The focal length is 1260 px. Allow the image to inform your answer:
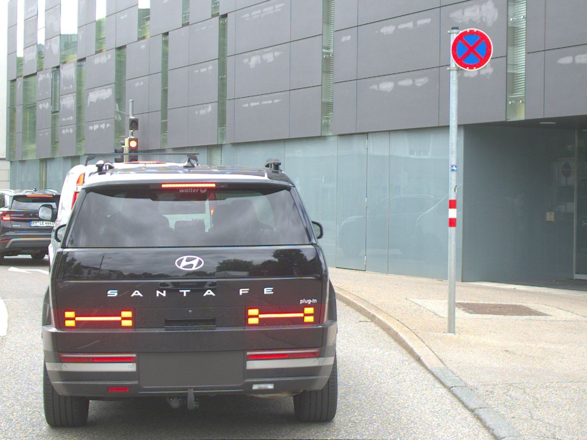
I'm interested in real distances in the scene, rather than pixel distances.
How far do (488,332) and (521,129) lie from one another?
10073 mm

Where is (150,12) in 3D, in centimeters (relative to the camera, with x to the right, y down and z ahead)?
(-419, -606, 3688)

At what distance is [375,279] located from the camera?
21.1 m

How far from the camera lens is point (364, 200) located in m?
25.6

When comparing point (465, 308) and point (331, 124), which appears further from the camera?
point (331, 124)

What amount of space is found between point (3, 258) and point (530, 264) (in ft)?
37.8

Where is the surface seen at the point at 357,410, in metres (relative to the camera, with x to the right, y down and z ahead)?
(0.46, 1.35, 8.95)

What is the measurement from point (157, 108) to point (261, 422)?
28.9 m

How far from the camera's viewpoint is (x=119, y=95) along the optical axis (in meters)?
39.3

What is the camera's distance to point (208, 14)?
32785 mm

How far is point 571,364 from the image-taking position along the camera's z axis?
432 inches

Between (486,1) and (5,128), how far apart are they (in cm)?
3859

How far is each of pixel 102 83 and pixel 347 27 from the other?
16670 millimetres

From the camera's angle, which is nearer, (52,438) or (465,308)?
(52,438)

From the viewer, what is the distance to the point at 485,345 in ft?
39.7

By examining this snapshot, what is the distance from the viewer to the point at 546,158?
22880 millimetres

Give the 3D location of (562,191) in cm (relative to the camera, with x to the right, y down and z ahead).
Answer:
(493, -52, 2307)

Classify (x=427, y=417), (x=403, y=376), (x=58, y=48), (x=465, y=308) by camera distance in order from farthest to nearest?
(x=58, y=48)
(x=465, y=308)
(x=403, y=376)
(x=427, y=417)

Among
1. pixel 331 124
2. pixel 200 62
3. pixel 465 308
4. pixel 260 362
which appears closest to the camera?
pixel 260 362

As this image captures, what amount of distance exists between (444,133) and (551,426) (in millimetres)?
15229

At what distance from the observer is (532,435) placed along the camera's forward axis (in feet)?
25.8

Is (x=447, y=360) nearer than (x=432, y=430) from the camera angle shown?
No

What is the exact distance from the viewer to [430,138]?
77.2ft
